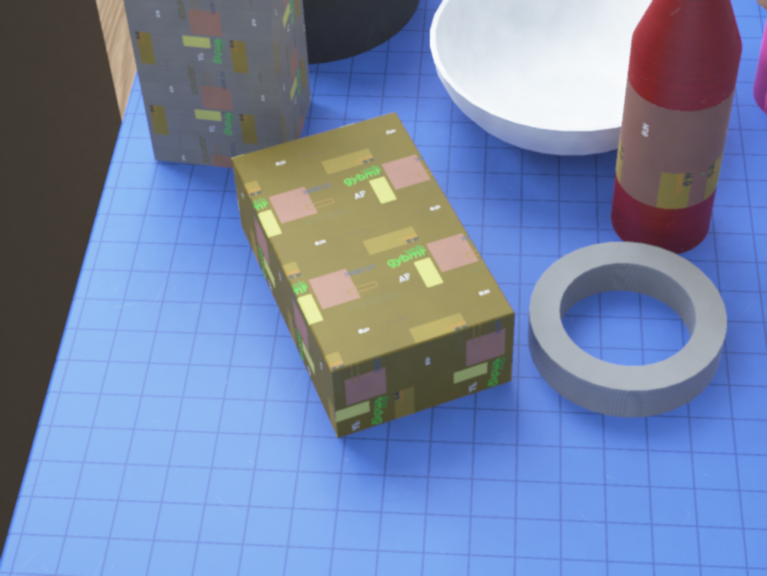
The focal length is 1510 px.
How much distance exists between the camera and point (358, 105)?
1.007 metres

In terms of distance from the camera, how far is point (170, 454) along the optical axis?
0.822 metres

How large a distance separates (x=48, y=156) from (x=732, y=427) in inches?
43.47

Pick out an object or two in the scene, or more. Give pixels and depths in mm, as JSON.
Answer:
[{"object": "bowl", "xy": [539, 68], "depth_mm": 1019}, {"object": "box", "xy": [373, 274], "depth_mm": 825}]

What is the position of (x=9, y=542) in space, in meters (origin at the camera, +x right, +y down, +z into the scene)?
(-0.195, 0.132, 0.788)

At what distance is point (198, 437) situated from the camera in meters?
0.830

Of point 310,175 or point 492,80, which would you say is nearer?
point 310,175

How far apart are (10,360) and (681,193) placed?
95.6 centimetres

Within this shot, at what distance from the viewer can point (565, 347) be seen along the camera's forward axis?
0.833 m

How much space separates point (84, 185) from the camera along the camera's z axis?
6.221 feet

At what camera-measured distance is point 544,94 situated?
1.002 m

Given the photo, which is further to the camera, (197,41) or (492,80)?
(492,80)

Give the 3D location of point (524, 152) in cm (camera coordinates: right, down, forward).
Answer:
(9.1, -8.7, 97.2)

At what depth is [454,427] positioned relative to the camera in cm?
82.8

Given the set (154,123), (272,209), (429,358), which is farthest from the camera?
(154,123)

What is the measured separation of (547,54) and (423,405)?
30.9cm

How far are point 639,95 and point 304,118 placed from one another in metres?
0.252

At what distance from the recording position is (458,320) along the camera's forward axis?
802mm
